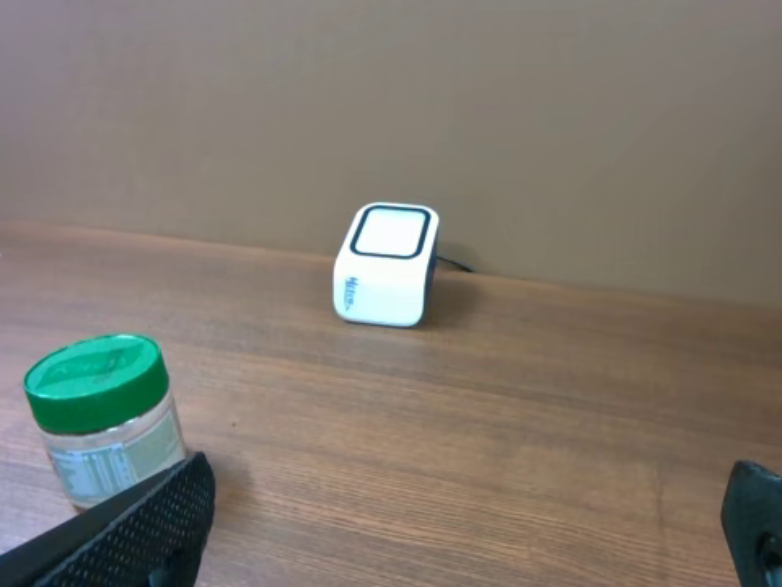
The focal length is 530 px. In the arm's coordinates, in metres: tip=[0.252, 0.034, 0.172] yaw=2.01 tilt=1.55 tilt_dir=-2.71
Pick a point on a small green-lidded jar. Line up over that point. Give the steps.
Small green-lidded jar: at (100, 397)
Where the gripper would land: below the picture
Offset right in the picture ≈ -0.182 m
Offset up in the picture ≈ 0.145 m
Picture right, in the arm's axes = (cos(yaw), sin(yaw)) = (cos(2.01), sin(2.01)) = (-0.425, 0.905)
Picture up, in the arm's axes = (-sin(yaw), cos(yaw)) = (-0.905, -0.425)
Move = offset right · picture right + offset up · picture up = -0.182 · (-0.425, 0.905) + 0.145 · (-0.905, -0.425) = (-0.054, -0.226) m
New position = tip + move = (0.252, 0.034) + (-0.054, -0.226) = (0.198, -0.192) m
Length of the move = √((-0.054)² + (-0.226)²) = 0.232 m
Lined up to begin with (within 0.02 m)? 0.232 ≥ 0.02, so no
